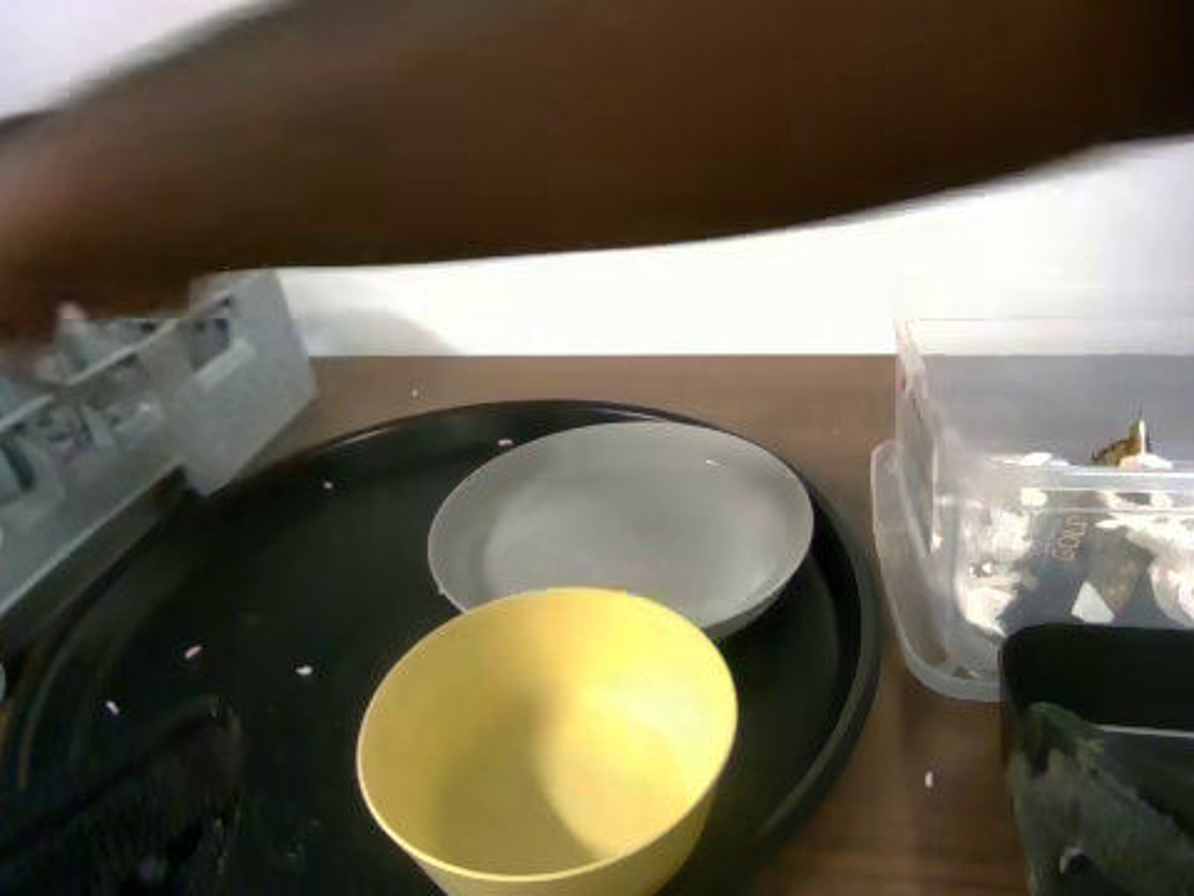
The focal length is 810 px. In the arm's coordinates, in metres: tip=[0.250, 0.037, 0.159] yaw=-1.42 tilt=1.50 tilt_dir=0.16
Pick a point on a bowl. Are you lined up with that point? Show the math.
Bowl: pixel (553, 713)
Going straight down, the gripper lands: below the picture
Error right in the picture ≈ -0.041 m
Error up in the picture ≈ 0.153 m
Picture right, in the arm's axes = (cos(yaw), sin(yaw)) = (cos(-1.42), sin(-1.42)) = (0.150, -0.989)
Picture up, in the arm's axes = (-sin(yaw), cos(yaw)) = (0.989, 0.150)
Move = error right × picture right + error up × picture up = -0.041 × (0.150, -0.989) + 0.153 × (0.989, 0.150) = (0.145, 0.063) m
Goal = tip + move = (0.250, 0.037) + (0.145, 0.063) = (0.395, 0.100) m
Distance to move = √(0.145² + 0.063²) = 0.158 m
Lined up (within 0.02 m)? 0.158 ≥ 0.02, so no
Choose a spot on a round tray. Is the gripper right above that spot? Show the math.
Round tray: pixel (264, 606)
Going straight down, the gripper lands: below the picture
Error right in the picture ≈ -0.191 m
Error up in the picture ≈ 0.238 m
Picture right, in the arm's axes = (cos(yaw), sin(yaw)) = (cos(-1.42), sin(-1.42)) = (0.150, -0.989)
Picture up, in the arm's axes = (-sin(yaw), cos(yaw)) = (0.989, 0.150)
Move = error right × picture right + error up × picture up = -0.191 × (0.150, -0.989) + 0.238 × (0.989, 0.150) = (0.207, 0.225) m
Goal = tip + move = (0.250, 0.037) + (0.207, 0.225) = (0.457, 0.262) m
Distance to move = √(0.207² + 0.225²) = 0.306 m
Lined up (within 0.02 m)? 0.306 ≥ 0.02, so no
